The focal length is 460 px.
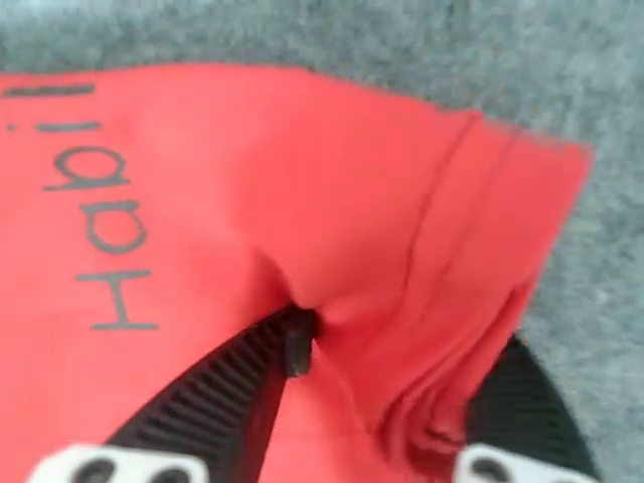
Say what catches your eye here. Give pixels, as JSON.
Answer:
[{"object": "red shirt", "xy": [252, 201]}]

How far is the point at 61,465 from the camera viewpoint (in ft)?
0.233

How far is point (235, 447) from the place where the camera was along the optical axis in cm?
8.4

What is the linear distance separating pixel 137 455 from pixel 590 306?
11.6 centimetres

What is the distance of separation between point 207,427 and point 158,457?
1.5 cm

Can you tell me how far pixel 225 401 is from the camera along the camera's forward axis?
3.73 inches

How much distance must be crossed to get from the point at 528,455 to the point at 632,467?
110 millimetres

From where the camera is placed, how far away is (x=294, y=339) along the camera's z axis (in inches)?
4.69

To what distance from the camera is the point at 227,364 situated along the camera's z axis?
10.5 cm

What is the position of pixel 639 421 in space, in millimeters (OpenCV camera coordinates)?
(100, 57, 141)

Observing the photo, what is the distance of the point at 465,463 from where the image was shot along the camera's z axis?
73 mm

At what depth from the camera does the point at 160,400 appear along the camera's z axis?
0.091 meters

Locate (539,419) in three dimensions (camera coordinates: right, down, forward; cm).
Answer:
(4.1, 3.4, 8.5)

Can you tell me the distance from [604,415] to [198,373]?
12.4 cm

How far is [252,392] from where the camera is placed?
9.9 cm
